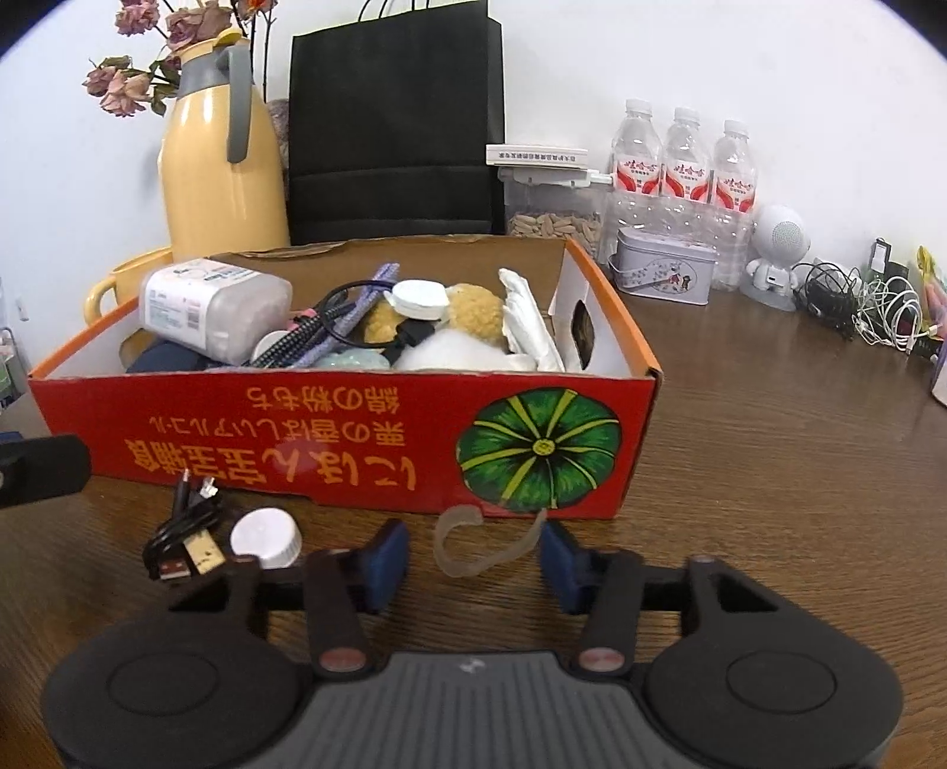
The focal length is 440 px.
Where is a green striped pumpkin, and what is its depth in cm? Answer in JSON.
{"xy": [537, 449], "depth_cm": 15.6}
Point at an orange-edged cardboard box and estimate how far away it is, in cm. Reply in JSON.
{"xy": [419, 442], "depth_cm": 15.7}
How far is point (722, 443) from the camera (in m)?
0.224
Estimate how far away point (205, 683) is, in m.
0.044
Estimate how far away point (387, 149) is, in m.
0.416
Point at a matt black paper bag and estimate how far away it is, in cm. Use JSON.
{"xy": [396, 102], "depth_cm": 38.3}
